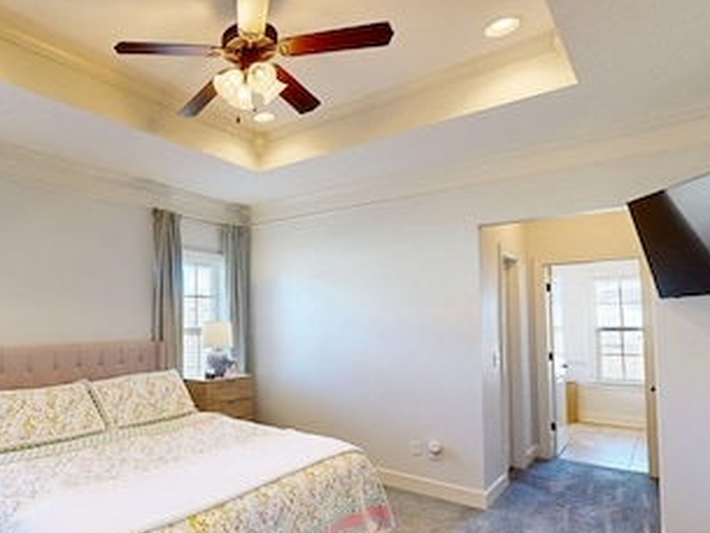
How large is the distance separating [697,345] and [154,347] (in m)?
3.67

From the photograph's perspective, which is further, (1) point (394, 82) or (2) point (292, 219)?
(2) point (292, 219)

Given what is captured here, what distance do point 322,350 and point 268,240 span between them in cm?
127

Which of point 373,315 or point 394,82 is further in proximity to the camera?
point 373,315

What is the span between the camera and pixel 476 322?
4.44 m

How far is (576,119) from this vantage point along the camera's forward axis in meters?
3.84

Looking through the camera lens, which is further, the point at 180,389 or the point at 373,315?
the point at 373,315

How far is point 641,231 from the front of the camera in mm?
3799

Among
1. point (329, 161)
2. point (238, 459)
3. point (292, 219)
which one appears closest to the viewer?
point (238, 459)

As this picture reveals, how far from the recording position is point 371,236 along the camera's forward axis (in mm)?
4884

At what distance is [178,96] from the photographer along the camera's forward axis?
11.1 ft

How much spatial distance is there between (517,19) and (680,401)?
8.19 ft

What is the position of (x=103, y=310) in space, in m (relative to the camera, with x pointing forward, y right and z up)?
(3.89, -2.06, -0.36)

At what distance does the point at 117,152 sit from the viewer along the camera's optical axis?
11.4 feet

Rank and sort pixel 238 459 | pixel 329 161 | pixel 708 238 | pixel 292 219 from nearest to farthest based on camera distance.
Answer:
pixel 238 459 < pixel 708 238 < pixel 329 161 < pixel 292 219

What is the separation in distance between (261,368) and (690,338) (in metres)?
3.31

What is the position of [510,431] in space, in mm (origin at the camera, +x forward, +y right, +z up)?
(5611, 1369, -1617)

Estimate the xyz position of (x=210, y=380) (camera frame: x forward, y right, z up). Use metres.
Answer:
(4.37, -1.28, -1.00)

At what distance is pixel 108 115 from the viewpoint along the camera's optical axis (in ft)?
9.65

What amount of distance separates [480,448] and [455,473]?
12.0 inches

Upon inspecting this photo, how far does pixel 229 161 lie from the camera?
13.1 ft

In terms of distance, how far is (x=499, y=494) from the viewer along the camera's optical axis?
15.3ft

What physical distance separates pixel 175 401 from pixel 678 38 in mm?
3419
